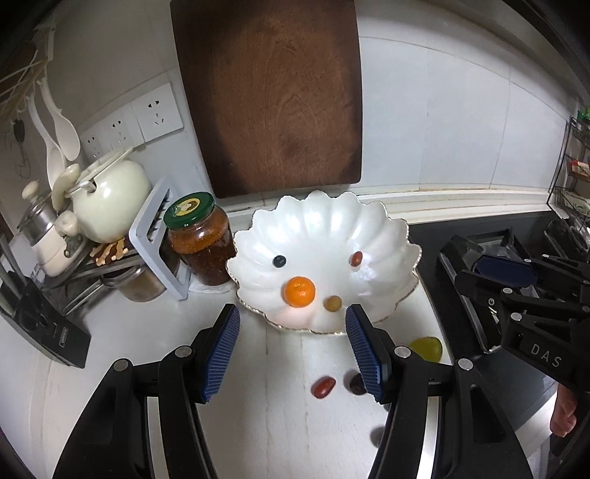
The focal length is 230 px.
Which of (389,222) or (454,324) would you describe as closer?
(454,324)

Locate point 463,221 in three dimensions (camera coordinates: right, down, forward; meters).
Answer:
(0.393, -0.065, 0.406)

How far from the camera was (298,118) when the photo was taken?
30.3 cm

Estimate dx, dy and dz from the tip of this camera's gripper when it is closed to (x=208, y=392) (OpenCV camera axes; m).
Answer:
(-0.029, 0.016, -0.065)

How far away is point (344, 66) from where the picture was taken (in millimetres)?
241

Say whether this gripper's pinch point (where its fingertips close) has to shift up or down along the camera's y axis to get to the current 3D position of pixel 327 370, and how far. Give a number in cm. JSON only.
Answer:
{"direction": "down", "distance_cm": 12.1}

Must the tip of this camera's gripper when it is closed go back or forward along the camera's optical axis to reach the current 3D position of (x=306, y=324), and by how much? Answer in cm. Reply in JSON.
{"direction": "forward", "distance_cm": 16.1}

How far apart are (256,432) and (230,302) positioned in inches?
8.27

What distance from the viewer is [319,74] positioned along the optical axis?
0.25m

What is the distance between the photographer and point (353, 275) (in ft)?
1.15

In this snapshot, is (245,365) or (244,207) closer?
(245,365)

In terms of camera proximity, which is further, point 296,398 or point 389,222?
point 389,222

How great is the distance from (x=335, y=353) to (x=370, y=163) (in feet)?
1.11

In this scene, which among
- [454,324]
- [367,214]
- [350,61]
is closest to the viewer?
[350,61]

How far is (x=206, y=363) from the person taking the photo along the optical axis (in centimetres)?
7.3

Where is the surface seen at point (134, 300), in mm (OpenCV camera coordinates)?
(-315, 101, 367)

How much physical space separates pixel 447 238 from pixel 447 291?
0.442 ft

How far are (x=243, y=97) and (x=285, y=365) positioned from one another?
15.13 inches

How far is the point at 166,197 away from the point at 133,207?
8.0cm

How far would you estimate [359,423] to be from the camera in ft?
0.66

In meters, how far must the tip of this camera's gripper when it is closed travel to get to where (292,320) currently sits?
0.17

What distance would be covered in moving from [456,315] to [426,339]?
10.0 cm

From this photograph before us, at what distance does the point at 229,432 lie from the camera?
0.21 m

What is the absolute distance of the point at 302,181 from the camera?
381mm

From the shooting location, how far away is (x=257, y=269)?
363 millimetres

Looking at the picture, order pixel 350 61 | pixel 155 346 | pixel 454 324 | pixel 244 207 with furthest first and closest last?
pixel 244 207 → pixel 155 346 → pixel 454 324 → pixel 350 61

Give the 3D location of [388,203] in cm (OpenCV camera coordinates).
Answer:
(20.5, -9.8, 44.2)
